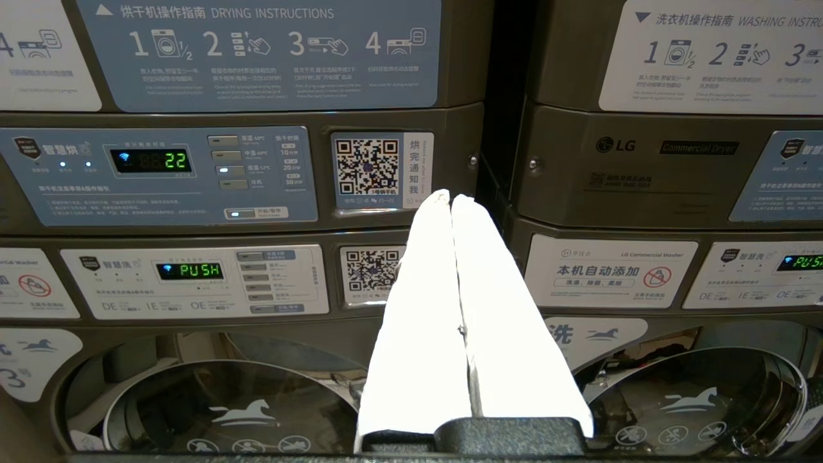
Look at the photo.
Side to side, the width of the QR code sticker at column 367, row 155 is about 6.2 centimetres.
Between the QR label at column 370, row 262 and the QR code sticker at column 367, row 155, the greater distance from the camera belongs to the QR label.
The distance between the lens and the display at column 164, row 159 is 40.4 centimetres.
